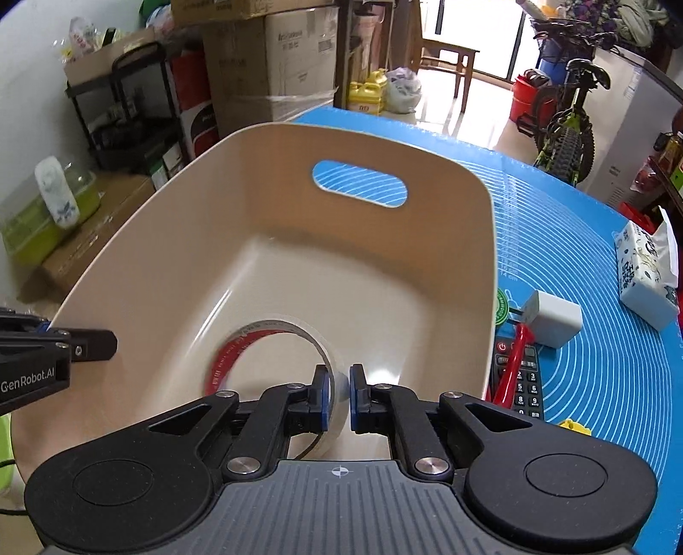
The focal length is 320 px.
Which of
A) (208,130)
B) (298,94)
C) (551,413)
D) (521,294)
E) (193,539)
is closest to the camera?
(193,539)

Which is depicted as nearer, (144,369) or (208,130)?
(144,369)

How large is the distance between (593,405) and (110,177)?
1.237m

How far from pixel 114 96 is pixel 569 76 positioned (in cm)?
230.4

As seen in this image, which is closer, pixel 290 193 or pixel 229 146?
pixel 229 146

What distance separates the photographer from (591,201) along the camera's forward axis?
0.405 metres

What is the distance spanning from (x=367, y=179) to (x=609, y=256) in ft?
1.202

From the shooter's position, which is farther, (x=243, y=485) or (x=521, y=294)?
(x=521, y=294)

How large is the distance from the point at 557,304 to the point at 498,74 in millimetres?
3137

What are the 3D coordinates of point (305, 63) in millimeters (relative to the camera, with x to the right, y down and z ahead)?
(-110, -729, 780)

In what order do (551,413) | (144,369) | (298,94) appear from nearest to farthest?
1. (144,369)
2. (551,413)
3. (298,94)

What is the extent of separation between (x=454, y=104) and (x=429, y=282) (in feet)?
6.729

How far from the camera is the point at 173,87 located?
27.85 inches

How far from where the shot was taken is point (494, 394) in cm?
20.2

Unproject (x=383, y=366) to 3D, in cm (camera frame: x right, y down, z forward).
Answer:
(3.3, 5.0, 24.1)

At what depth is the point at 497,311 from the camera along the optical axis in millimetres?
255

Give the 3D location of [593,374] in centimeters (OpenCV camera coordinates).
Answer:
(25.2, 7.3, 23.8)

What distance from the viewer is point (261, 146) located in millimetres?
237

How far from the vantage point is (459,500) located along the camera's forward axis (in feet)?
0.154

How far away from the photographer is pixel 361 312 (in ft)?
0.880

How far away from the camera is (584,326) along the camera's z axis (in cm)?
27.0

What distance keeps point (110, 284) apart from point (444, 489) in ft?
0.643

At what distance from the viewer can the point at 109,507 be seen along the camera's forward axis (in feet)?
0.119
